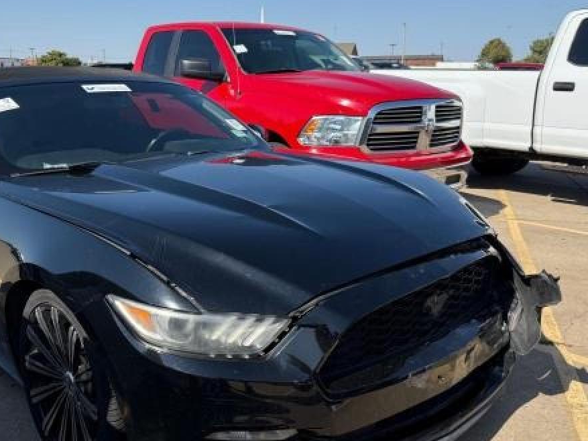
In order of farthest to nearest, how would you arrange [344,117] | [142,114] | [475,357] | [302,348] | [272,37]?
[272,37], [344,117], [142,114], [475,357], [302,348]

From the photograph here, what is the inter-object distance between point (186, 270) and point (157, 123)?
6.02 ft

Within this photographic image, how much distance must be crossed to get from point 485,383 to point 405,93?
3907 millimetres

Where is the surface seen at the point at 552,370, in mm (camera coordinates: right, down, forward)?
(1399, 816, 3699)

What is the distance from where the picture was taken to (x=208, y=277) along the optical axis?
7.15 feet

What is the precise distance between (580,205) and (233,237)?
710cm

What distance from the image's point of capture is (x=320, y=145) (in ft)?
19.4

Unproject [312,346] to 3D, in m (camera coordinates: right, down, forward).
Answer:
(0.06, 0.39, 2.08)

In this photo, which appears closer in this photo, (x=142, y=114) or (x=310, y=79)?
(x=142, y=114)

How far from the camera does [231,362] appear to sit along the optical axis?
81.9 inches

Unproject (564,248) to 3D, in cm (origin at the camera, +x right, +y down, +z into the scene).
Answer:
(245, 26, 623)

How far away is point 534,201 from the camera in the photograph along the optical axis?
862cm

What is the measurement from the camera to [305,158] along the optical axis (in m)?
3.70

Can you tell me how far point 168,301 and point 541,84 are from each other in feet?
23.4

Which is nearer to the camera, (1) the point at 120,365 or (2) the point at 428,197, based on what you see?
(1) the point at 120,365

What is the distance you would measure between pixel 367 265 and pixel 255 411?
61 centimetres

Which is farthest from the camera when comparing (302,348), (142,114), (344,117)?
(344,117)

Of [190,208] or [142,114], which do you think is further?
[142,114]

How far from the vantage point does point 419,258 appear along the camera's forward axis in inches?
96.5

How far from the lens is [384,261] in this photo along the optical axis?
7.70 ft

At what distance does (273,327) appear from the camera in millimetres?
2103

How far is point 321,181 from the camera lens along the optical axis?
10.1 feet

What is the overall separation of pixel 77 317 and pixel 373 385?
3.48 ft
